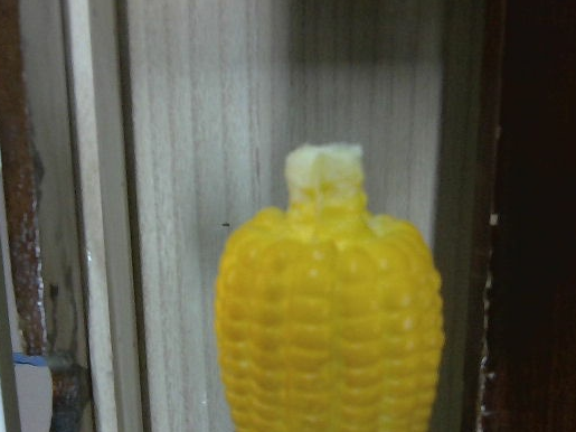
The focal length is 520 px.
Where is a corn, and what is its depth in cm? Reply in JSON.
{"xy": [329, 303], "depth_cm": 9.7}
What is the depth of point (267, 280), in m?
0.099
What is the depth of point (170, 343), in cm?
23.5
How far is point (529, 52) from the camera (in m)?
0.137
